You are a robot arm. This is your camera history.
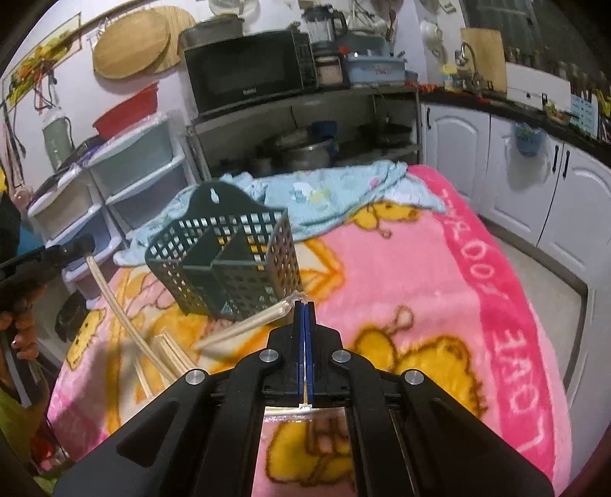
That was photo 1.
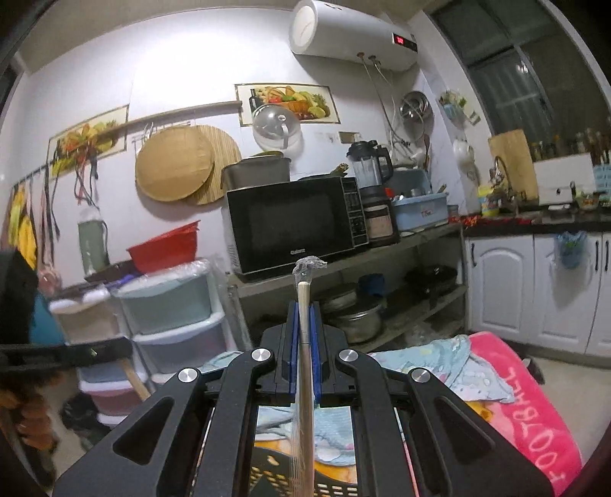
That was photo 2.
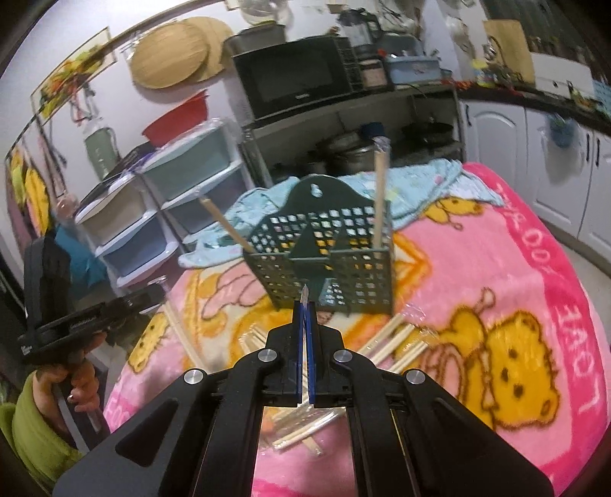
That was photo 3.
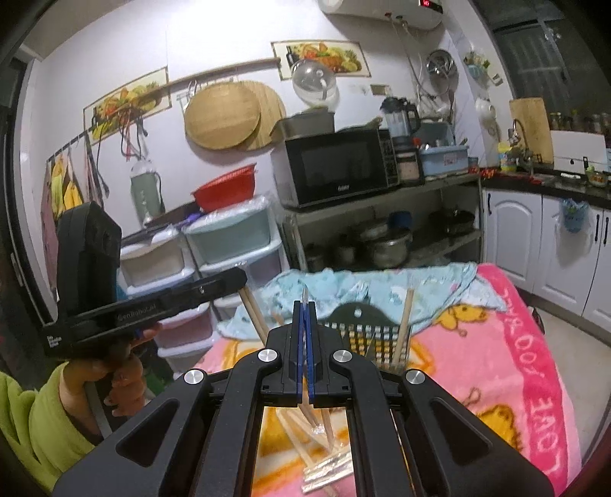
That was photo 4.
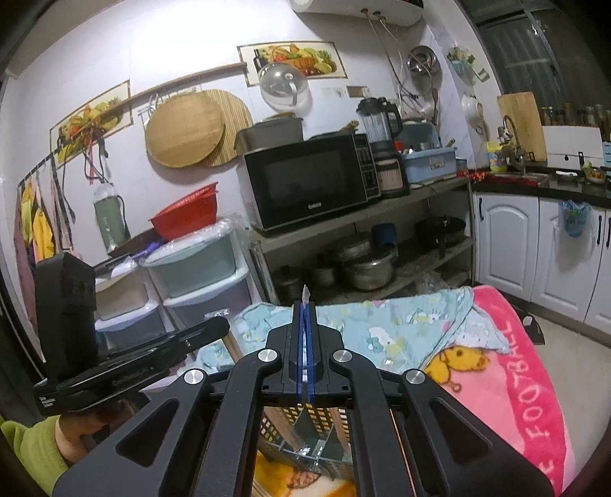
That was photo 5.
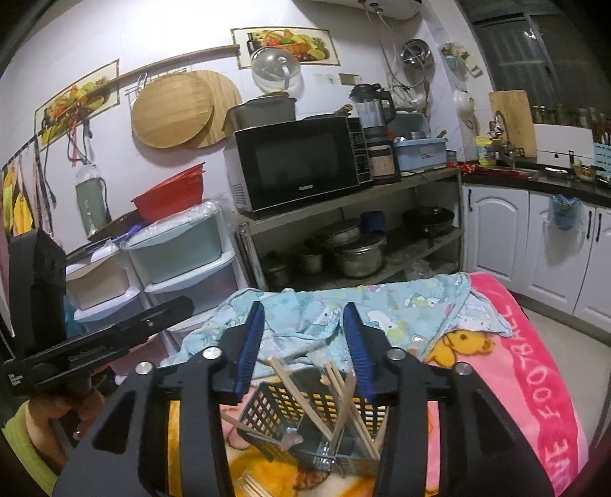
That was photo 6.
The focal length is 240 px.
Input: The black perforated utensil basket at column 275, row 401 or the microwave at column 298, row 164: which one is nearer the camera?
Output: the black perforated utensil basket
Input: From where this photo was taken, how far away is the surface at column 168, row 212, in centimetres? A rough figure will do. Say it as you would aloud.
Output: sixty-three centimetres
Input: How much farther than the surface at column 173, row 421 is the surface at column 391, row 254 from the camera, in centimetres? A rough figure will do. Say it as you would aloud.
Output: seventy-six centimetres
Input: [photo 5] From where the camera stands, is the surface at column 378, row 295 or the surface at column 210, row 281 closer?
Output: the surface at column 210, row 281
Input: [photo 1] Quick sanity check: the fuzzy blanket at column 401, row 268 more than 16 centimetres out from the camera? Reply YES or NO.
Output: YES
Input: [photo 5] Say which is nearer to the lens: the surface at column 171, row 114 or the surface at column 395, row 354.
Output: the surface at column 395, row 354
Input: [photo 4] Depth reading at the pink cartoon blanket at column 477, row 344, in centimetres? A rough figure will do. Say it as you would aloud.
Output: thirty-four centimetres
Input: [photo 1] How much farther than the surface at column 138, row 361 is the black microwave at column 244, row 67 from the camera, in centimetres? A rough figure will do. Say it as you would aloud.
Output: thirty-three centimetres
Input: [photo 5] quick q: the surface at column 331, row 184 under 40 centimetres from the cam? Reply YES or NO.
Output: NO
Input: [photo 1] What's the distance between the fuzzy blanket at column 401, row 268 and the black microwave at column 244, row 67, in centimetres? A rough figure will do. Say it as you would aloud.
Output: seventy-six centimetres
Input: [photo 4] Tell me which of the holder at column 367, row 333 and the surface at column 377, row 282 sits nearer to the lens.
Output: the holder at column 367, row 333
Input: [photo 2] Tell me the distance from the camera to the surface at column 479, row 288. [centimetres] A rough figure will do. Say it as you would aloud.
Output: one hundred two centimetres
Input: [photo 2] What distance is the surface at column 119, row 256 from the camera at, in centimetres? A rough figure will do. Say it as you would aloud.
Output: eighty-two centimetres
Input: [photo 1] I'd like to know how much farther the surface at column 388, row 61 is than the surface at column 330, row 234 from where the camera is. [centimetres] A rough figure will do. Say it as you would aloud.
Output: forty-five centimetres
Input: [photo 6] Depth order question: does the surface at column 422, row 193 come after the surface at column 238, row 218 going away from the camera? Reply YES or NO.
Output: YES
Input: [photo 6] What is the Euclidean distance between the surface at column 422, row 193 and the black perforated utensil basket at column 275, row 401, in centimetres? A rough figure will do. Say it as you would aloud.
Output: one hundred forty-eight centimetres
